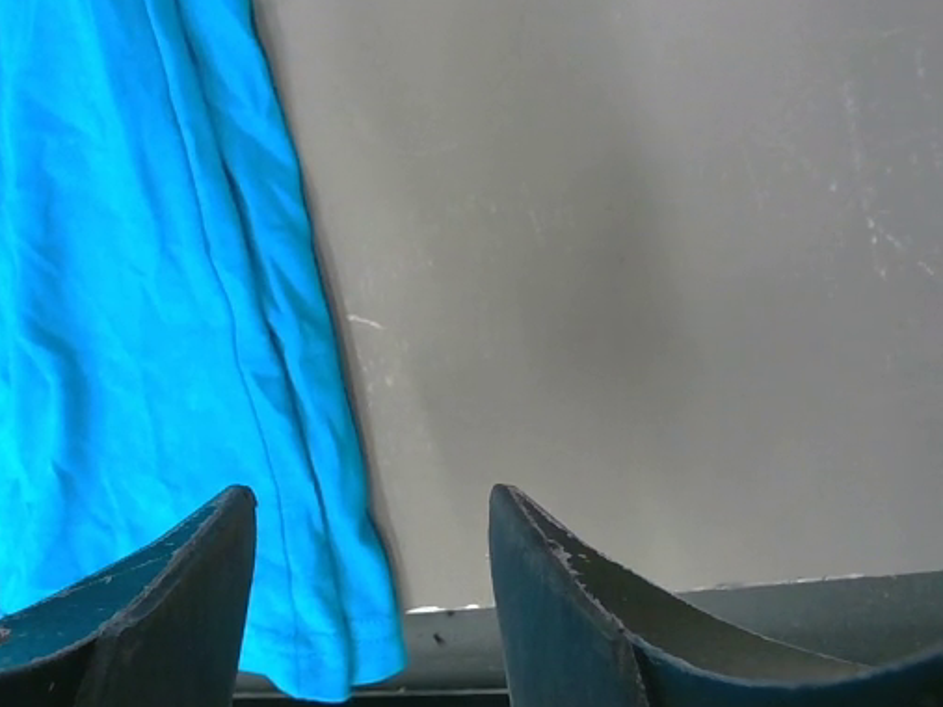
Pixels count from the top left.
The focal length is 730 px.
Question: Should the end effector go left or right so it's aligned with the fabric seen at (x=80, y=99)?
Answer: left

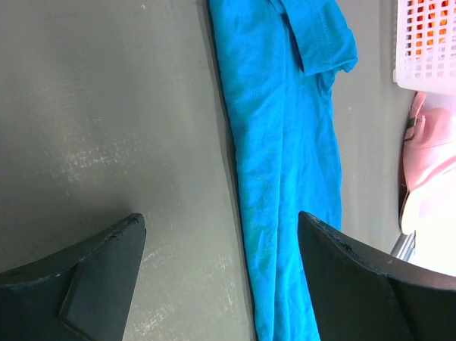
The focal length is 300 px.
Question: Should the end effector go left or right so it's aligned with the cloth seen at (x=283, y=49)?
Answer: right

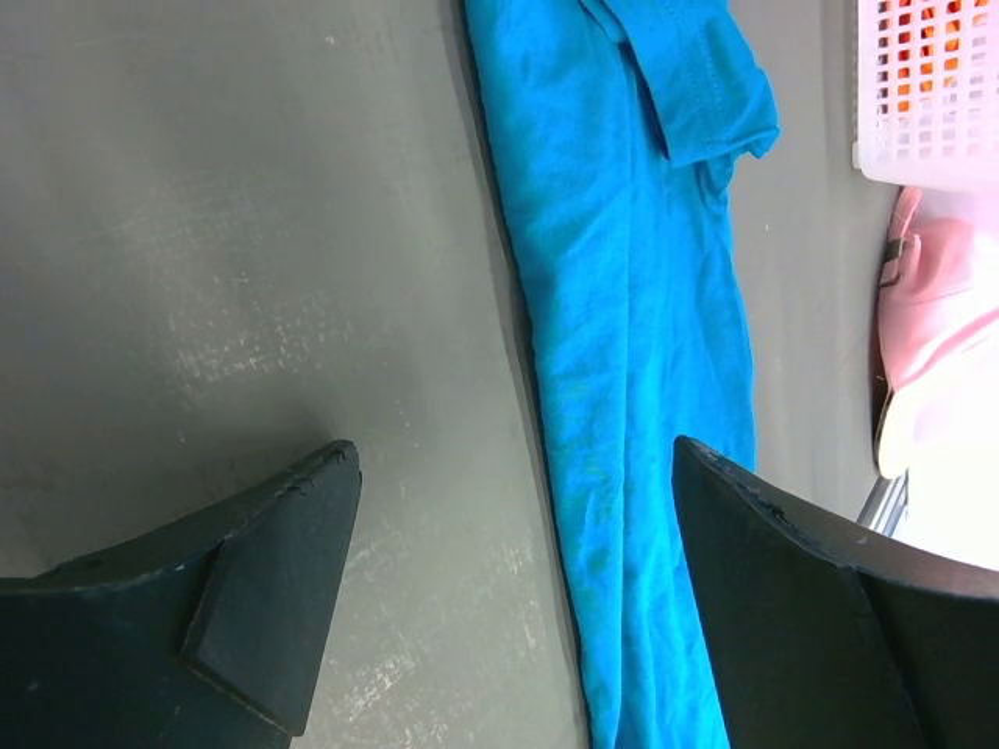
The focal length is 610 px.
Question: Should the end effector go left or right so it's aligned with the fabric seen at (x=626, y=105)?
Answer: right

